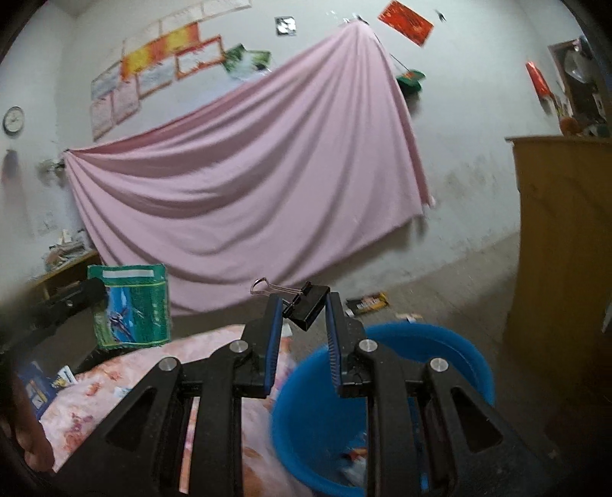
Input: Of the spot at pixel (427, 185) and the spot at pixel (397, 327), which sits deeper in the scene?
Output: the spot at pixel (427, 185)
Input: Say which is more distant from the camera: the spot at pixel (397, 364) or the spot at pixel (272, 92).
Output: the spot at pixel (272, 92)
Input: please estimate depth for the spot at pixel (194, 278)
Output: 103.3 centimeters
Input: depth from camera for the spot at pixel (134, 224)
Output: 96.5 centimeters
Input: does the spot at pixel (241, 164) sit further than 40 centimeters away from the lens
Output: yes
Input: What is the distance between the spot at pixel (272, 92) and the spot at pixel (427, 185), measured point to point?
Output: 85.1 centimeters
Input: How distant is the spot at pixel (241, 164) from the spot at pixel (397, 364)?
Output: 104.0 centimeters
